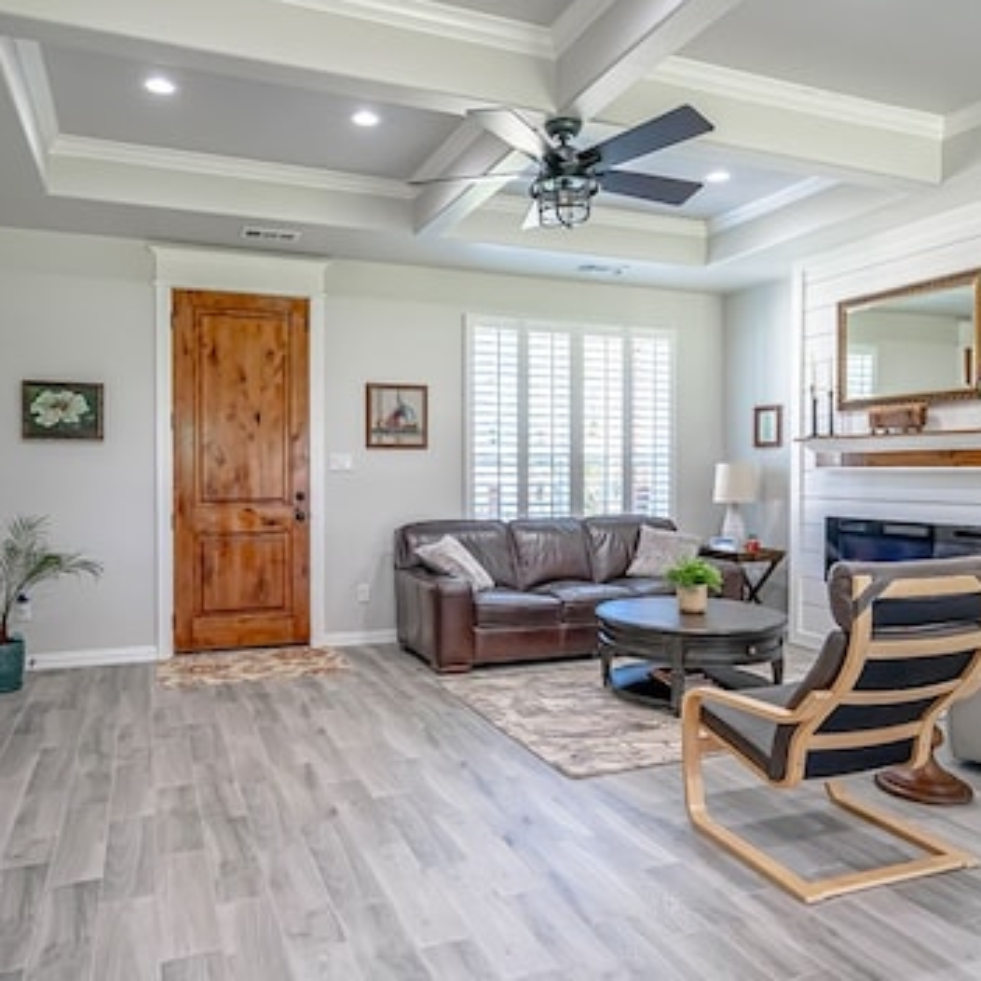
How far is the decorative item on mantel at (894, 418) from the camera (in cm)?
515.0
